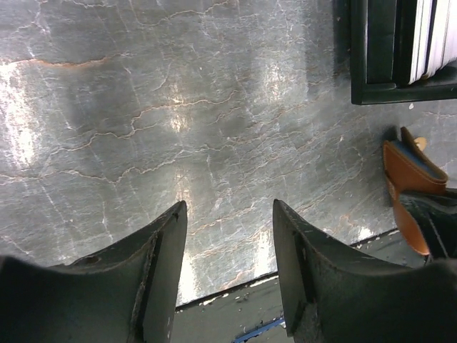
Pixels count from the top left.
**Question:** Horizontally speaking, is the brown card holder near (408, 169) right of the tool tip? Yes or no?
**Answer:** yes

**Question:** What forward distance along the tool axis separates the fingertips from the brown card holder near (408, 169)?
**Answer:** 8.3 cm

